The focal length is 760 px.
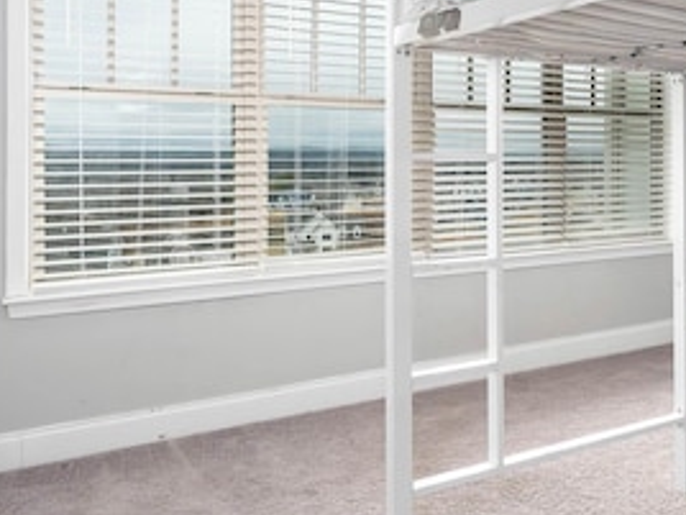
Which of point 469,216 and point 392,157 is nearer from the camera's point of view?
point 392,157

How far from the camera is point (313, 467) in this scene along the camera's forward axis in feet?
9.45

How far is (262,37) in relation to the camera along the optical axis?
325 cm

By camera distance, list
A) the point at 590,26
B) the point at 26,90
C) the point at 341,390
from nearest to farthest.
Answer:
the point at 590,26 < the point at 26,90 < the point at 341,390

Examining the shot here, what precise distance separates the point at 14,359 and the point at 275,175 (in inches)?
43.9

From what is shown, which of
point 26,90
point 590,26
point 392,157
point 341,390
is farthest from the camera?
point 341,390

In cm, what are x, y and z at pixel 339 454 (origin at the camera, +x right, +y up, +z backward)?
(1, -70, -297)

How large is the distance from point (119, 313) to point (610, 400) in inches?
79.5

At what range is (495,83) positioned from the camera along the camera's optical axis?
213 cm

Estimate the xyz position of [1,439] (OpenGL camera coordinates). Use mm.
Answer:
(-1114, -590, -3068)

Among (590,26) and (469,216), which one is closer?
(590,26)

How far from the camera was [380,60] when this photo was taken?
11.4ft

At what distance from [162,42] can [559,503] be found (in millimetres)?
2221

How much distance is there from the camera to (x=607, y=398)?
333cm

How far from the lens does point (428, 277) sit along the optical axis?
3583 mm

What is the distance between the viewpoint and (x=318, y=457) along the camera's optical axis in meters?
2.97

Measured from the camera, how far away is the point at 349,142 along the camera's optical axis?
3.47 meters

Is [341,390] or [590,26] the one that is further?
[341,390]

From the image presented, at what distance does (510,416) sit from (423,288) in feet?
2.36

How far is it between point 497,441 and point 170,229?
168cm

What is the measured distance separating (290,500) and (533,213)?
1956 mm

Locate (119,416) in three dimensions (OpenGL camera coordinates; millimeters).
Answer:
(-782, -561, -3206)

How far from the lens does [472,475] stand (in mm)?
2100
